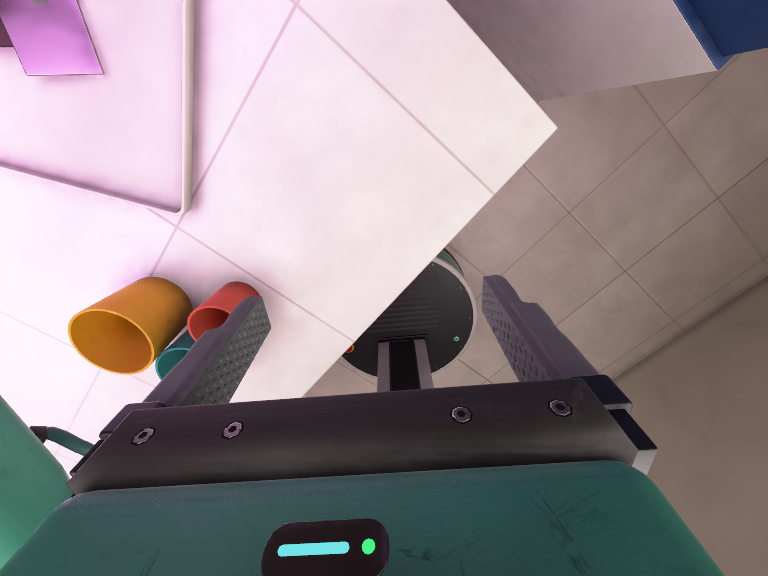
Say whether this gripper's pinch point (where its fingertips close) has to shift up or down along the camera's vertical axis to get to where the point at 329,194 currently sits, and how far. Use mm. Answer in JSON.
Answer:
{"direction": "up", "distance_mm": 128}

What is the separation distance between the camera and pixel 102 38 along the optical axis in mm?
335

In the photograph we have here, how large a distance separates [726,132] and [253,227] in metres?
1.638

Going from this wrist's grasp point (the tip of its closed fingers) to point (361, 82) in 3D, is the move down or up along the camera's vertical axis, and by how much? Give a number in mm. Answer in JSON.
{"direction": "up", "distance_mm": 237}

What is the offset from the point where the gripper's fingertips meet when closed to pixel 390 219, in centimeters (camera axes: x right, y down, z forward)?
(1.4, -9.9, 26.0)

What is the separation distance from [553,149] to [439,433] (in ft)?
4.485

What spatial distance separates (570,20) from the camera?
53.3 centimetres

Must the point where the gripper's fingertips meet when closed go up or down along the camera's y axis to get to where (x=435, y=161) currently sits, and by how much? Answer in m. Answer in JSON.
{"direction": "up", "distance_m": 0.163}

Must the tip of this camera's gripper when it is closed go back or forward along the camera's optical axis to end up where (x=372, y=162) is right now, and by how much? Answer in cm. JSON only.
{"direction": "forward", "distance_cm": 22.9}

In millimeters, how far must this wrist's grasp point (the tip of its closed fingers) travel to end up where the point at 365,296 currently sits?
314

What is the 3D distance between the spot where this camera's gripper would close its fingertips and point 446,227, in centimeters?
29.4

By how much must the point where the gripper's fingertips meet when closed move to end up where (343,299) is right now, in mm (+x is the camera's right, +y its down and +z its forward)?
(-55, 10, 315)

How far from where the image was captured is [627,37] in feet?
1.550

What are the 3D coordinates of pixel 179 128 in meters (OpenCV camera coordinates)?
(-0.239, -0.187, 0.373)

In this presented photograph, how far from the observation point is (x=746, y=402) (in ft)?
3.986

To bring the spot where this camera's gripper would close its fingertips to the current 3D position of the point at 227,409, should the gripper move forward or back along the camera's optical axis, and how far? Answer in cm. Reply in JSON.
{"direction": "back", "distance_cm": 8.8}

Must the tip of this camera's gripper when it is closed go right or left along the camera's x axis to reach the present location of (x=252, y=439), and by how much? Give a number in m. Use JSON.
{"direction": "left", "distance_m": 0.022}

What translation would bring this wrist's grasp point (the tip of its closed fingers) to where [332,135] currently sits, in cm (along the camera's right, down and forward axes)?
(-5.5, -18.9, 21.5)

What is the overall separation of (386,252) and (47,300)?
0.518 m

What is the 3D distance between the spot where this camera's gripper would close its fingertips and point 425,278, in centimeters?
95.1
